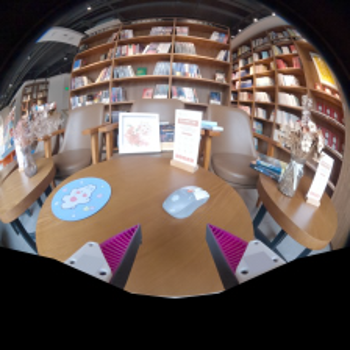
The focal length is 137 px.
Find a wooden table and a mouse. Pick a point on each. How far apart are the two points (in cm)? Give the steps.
Wooden table: at (133, 219), depth ≈ 27.8 cm
Mouse: at (185, 200), depth ≈ 30.3 cm
Gap in the image plane ≈ 12.0 cm
Depth gap = 30.3 - 27.8 = 2.5 cm
Straight-line distance = sqrt(gap in the image plane^2 + depth gap^2) = sqrt(12.0^2 + 2.5^2) = 12.3 cm
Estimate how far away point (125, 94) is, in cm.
176.5
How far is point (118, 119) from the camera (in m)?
1.796
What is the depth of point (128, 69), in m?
1.420
